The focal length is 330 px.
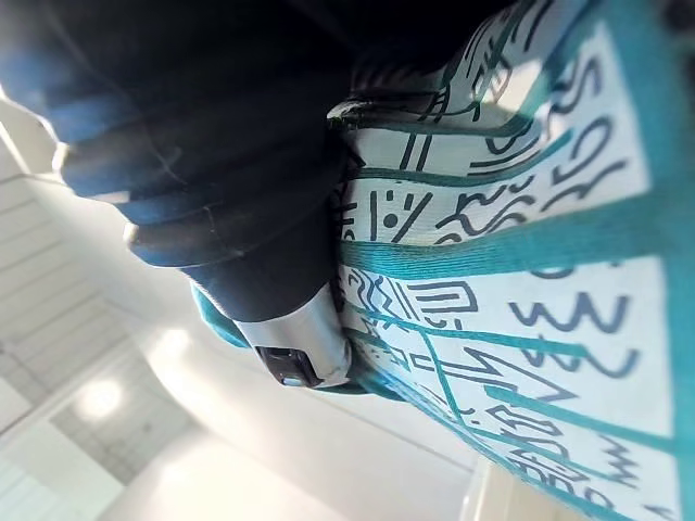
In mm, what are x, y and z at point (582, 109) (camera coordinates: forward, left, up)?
(86, -64, 43)

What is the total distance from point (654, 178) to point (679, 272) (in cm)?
2.3

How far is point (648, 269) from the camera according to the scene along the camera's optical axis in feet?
0.265

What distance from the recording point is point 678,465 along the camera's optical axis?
0.084 meters

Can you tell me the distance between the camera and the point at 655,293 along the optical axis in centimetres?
8.1

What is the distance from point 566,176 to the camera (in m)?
0.090

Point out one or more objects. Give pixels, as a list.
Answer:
- patterned panel (520, 272)

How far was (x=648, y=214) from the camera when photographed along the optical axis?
0.079m

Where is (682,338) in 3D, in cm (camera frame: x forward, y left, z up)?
(7.8, -8.4, -1.6)

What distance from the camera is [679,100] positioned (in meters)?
0.071

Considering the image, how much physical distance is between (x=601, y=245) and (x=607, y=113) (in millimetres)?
33

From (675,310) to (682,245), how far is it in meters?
0.016

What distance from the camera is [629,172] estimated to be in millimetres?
80

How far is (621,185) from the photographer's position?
0.268 feet
